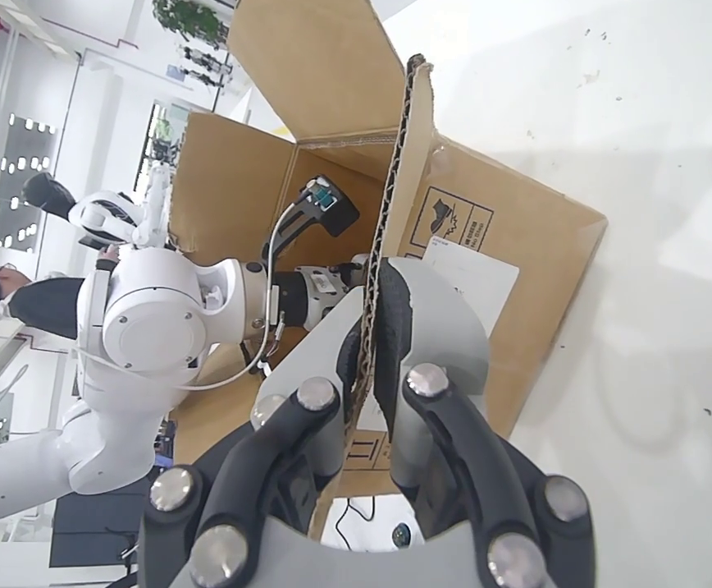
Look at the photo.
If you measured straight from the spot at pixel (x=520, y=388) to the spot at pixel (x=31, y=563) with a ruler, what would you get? approx. 7.56 metres
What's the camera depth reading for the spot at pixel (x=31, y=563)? approx. 5.19 metres
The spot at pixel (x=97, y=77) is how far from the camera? approx. 6.93 metres
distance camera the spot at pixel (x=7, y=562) approx. 5.09 metres
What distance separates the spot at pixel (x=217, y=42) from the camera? approx. 6.54 metres
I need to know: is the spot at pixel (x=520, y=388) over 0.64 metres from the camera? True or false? false
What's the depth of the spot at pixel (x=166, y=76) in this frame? approx. 7.21 metres
